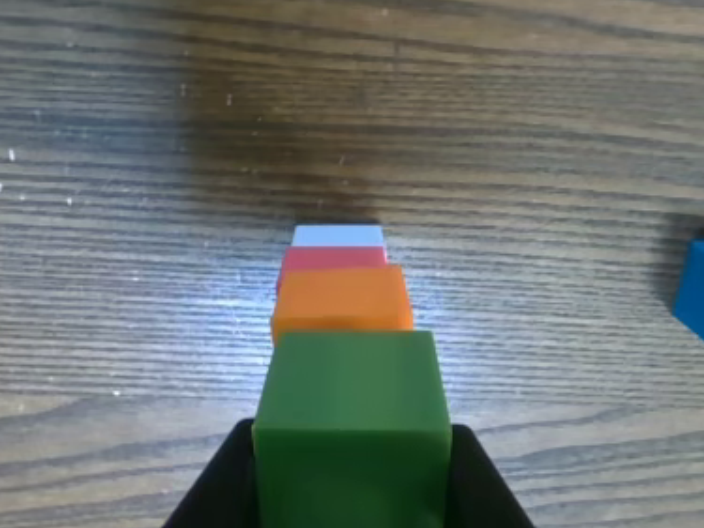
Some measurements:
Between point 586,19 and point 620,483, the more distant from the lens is point 620,483.
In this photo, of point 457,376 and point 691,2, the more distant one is point 457,376.
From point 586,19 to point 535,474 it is 5.9 inches.
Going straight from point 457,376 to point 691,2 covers 5.1 inches.
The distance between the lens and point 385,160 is 7.1 inches.
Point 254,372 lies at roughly 7.9 inches from the camera.
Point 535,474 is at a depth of 8.5 inches.
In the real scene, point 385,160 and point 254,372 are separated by 3.2 inches, point to point.
